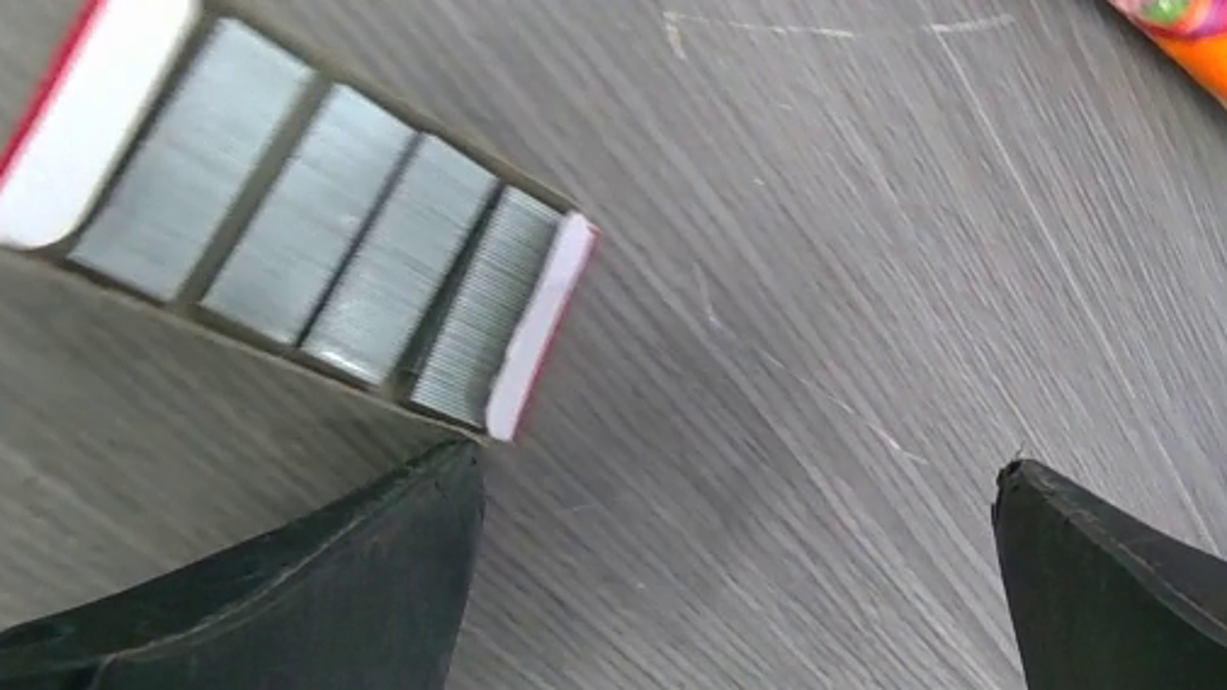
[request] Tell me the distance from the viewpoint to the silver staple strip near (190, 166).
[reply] around 11.9 centimeters
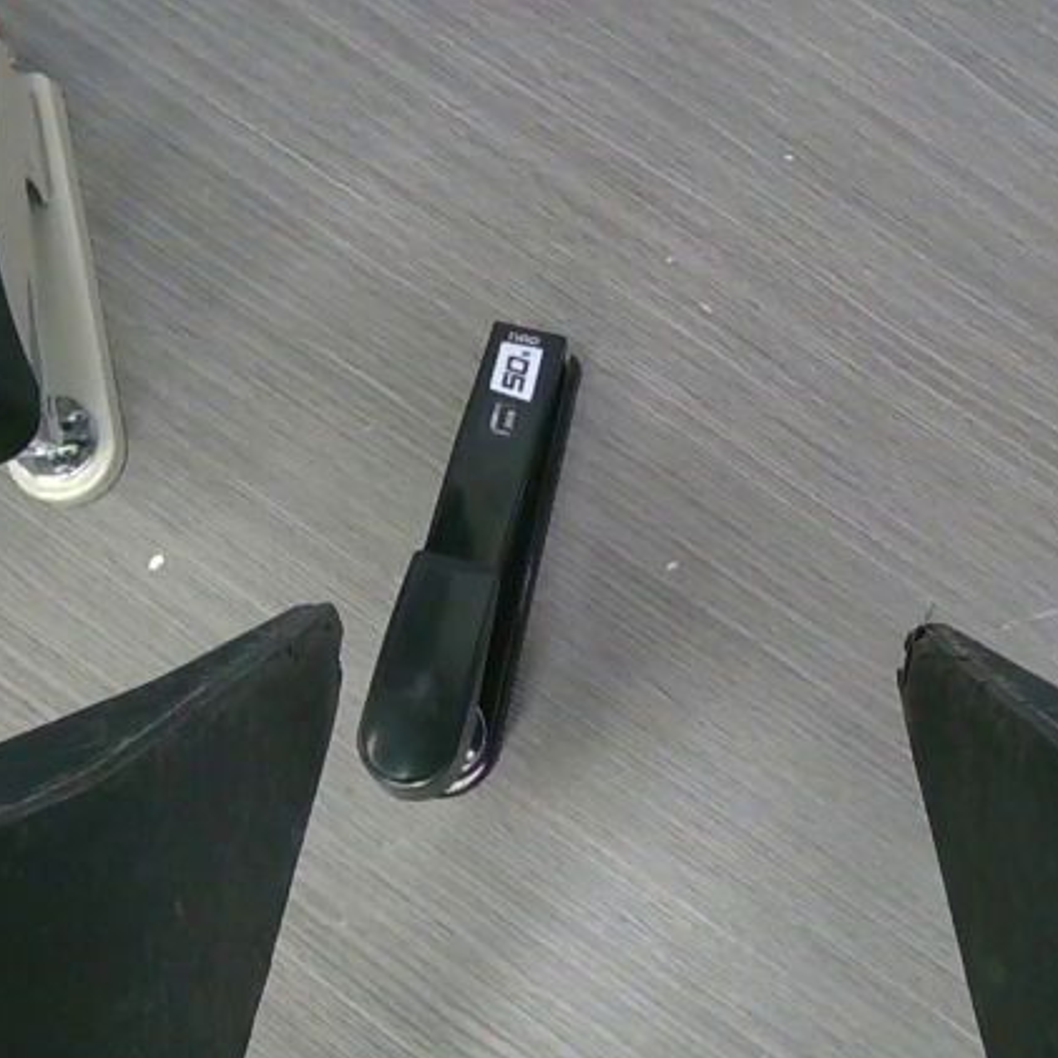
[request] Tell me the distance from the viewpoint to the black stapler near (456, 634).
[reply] around 26.7 centimeters
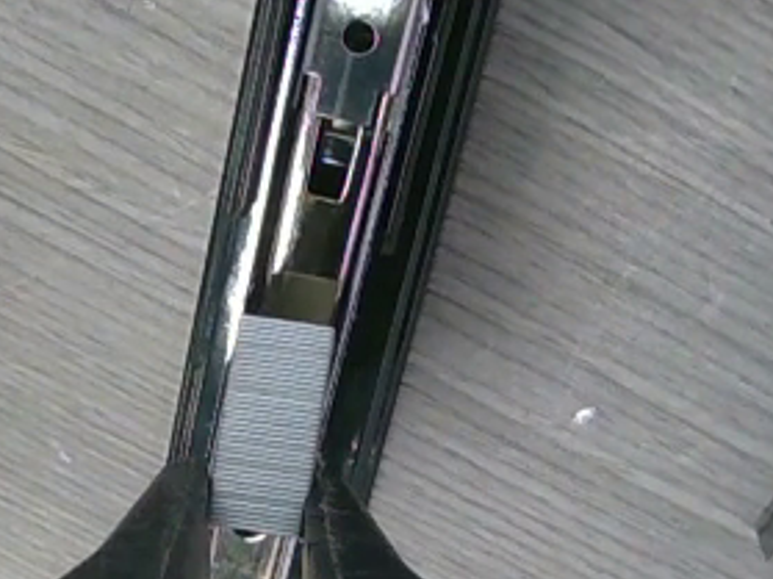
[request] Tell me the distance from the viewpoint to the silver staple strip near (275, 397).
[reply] around 13.6 centimeters
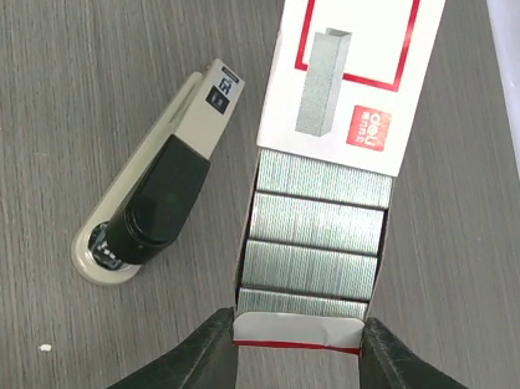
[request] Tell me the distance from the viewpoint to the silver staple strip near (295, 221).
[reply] around 13.1 centimeters
